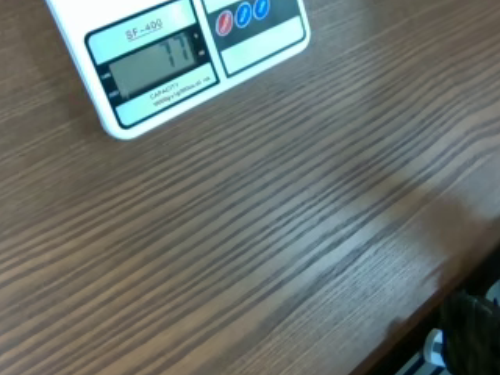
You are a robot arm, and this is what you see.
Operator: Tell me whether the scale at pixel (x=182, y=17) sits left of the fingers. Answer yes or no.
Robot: yes
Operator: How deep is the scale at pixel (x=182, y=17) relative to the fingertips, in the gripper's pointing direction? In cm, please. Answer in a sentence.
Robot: To be level with the scale at pixel (x=182, y=17), the gripper must still advance 21.4 centimetres.
